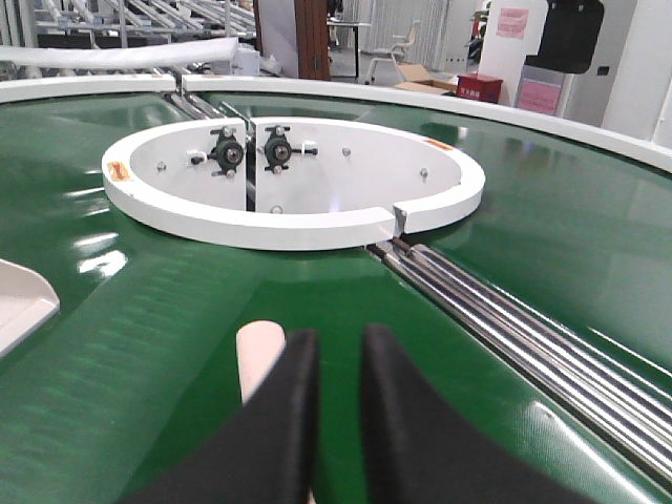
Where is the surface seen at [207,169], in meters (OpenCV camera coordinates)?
(-0.266, -0.133, 1.062)

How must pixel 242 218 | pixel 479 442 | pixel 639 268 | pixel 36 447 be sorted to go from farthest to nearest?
1. pixel 639 268
2. pixel 242 218
3. pixel 36 447
4. pixel 479 442

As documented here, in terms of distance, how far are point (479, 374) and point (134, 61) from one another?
1741mm

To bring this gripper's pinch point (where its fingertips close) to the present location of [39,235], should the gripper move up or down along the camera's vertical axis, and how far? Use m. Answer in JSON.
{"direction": "up", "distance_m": 0.029}

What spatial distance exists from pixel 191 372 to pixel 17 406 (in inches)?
5.07

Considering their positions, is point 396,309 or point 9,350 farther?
point 396,309

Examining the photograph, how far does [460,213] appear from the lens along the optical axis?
0.777 meters

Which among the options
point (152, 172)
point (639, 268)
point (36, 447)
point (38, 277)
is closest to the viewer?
point (36, 447)

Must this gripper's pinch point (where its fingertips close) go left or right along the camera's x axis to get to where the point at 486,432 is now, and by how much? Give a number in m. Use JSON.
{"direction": "right", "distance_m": 0.116}

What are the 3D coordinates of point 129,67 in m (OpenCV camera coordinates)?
(-0.723, -0.581, 1.815)

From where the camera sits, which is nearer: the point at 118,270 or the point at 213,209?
the point at 118,270

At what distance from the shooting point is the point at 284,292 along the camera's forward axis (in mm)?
570

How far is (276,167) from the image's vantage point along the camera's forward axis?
116.1cm

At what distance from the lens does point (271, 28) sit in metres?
2.242

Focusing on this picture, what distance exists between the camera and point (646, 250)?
0.756 meters

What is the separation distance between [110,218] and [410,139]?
0.629 m

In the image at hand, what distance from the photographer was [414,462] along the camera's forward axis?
6.7cm

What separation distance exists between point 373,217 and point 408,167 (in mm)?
442

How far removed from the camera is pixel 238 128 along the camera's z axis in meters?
1.086

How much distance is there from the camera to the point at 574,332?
0.549 m

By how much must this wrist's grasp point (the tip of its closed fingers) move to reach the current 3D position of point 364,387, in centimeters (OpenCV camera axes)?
(0.6, 0.3, -1.0)

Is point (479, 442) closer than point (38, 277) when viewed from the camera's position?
Yes

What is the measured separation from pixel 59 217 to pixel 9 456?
410 mm

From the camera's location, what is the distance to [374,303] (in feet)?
1.855

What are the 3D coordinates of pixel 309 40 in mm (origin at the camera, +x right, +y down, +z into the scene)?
(-110, -755, 2022)

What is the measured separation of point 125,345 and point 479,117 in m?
1.308

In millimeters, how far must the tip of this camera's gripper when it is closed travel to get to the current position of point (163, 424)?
321
